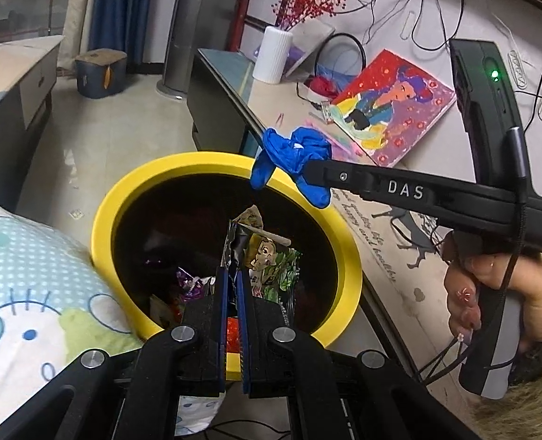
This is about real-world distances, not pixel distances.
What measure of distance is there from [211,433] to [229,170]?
0.562 meters

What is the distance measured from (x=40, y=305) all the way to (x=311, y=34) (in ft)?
3.811

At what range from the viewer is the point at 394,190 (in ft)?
0.454

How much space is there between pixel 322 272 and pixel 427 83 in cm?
62.3

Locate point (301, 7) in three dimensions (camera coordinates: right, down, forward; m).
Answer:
(0.126, -0.688, 0.751)

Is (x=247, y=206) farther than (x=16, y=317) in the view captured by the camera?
Yes

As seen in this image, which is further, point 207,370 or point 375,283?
point 375,283

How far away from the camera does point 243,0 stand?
4.536ft

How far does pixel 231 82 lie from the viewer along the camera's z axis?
0.811 metres

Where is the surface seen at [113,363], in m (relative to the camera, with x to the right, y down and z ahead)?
(-0.041, 0.040, 0.063)

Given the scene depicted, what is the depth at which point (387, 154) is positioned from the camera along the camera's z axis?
2.180ft

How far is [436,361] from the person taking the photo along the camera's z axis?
32.9 centimetres

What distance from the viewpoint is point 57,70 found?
131.6 centimetres

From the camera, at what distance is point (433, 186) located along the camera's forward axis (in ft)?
0.392

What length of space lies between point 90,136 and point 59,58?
855mm

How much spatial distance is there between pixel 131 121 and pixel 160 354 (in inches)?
58.15

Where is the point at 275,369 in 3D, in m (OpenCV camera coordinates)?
(0.002, 0.039, 0.069)

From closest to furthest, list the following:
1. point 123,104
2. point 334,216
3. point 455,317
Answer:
point 455,317, point 334,216, point 123,104

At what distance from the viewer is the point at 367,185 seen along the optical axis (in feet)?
0.498

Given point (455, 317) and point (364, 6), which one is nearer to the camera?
point (455, 317)

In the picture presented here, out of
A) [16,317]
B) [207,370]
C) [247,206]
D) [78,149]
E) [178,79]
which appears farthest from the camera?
[178,79]

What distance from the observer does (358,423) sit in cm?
5.8

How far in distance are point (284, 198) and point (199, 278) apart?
0.601 ft
